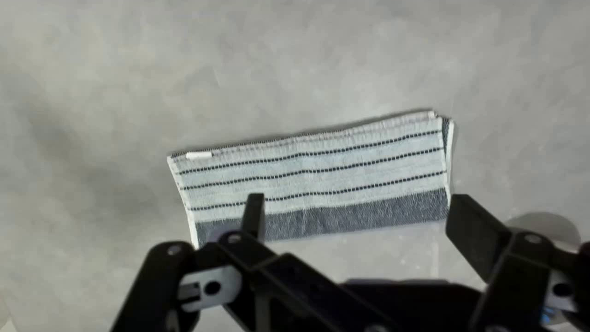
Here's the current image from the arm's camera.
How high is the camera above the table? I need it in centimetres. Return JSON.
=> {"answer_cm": 48.7}
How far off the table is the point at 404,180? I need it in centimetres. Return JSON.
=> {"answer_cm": 1.9}
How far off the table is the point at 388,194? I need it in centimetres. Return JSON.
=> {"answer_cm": 2.0}
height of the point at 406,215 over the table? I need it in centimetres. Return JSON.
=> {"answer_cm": 2.3}
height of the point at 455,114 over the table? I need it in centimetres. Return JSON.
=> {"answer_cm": 0.0}
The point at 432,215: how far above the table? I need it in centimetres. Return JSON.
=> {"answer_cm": 2.2}
